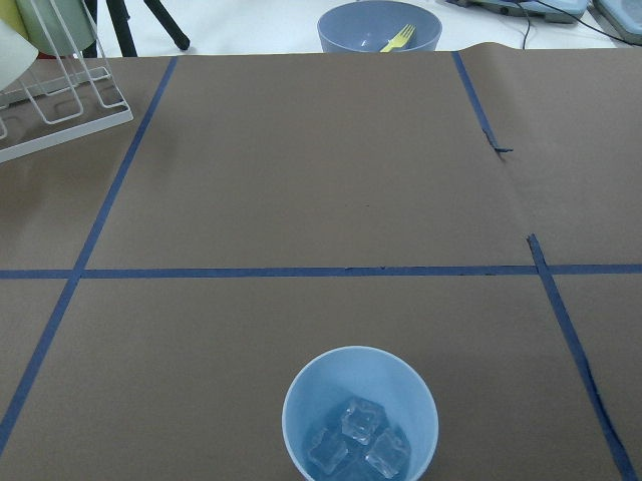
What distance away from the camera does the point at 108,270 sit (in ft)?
1.34

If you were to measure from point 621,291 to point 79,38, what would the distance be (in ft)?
1.98

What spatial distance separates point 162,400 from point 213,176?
24.1 cm

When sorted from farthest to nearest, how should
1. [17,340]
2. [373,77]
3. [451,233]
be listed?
[373,77] → [451,233] → [17,340]

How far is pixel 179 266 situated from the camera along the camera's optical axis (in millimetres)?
409

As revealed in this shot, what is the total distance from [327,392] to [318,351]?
3.09 inches

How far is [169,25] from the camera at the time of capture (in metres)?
0.85

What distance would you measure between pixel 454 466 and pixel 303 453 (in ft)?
0.33

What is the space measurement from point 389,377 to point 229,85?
0.48m

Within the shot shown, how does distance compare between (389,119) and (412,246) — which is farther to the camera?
(389,119)

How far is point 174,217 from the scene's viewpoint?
0.45 m

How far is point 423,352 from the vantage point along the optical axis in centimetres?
34.7

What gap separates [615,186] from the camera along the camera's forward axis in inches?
18.22

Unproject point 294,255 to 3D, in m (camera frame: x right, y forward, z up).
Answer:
(-0.024, 0.413, -0.010)

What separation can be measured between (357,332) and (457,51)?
0.47 m

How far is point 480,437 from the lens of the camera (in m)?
0.30

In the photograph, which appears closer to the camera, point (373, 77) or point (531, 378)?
point (531, 378)

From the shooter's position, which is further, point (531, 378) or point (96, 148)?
point (96, 148)

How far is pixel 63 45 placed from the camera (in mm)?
518

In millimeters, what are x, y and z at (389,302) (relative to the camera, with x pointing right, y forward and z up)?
(55, 377, -48)

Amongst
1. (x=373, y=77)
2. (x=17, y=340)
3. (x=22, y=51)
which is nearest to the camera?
(x=17, y=340)

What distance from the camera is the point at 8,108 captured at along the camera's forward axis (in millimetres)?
584

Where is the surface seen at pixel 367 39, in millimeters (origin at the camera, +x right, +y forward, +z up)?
(79, 802, 351)
